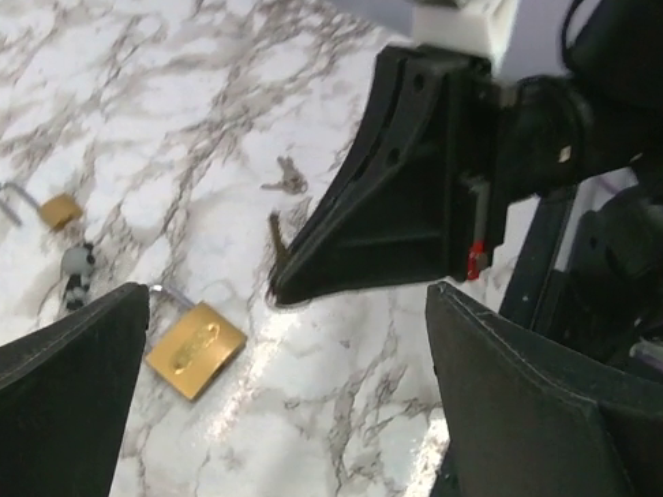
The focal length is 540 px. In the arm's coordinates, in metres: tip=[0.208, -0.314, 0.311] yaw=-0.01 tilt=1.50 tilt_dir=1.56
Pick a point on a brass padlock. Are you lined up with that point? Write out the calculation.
Brass padlock: at (202, 343)
Spot straight below the gripper: (252, 490)
Offset right in the image: about -0.047 m
Offset up in the image: about 0.103 m
Image right, in the arm's axes = (cos(yaw), sin(yaw)) = (cos(-0.01), sin(-0.01)) = (1.000, -0.010)
Image up, in the arm's axes = (-sin(yaw), cos(yaw)) = (0.010, 1.000)
Move = offset right * image right + offset up * image up = -0.047 * (1.000, -0.010) + 0.103 * (0.010, 1.000) = (-0.046, 0.103) m
Goal = tip + move = (0.208, -0.314) + (-0.046, 0.103) = (0.162, -0.211) m
Length of the move = sqrt((-0.046)^2 + 0.103^2) = 0.113 m
Lined up (within 0.02 m)? 0.113 >= 0.02, so no
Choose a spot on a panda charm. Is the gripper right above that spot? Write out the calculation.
Panda charm: at (78, 261)
Spot straight below the gripper: (252, 490)
Offset right in the image: about -0.156 m
Offset up in the image: about 0.164 m
Image right, in the arm's axes = (cos(yaw), sin(yaw)) = (cos(-0.01), sin(-0.01)) = (1.000, -0.010)
Image up, in the arm's axes = (-sin(yaw), cos(yaw)) = (0.010, 1.000)
Move = offset right * image right + offset up * image up = -0.156 * (1.000, -0.010) + 0.164 * (0.010, 1.000) = (-0.154, 0.166) m
Goal = tip + move = (0.208, -0.314) + (-0.154, 0.166) = (0.054, -0.148) m
Length of the move = sqrt((-0.154)^2 + 0.166^2) = 0.226 m
Lined up (within 0.02 m)? 0.226 >= 0.02, so no
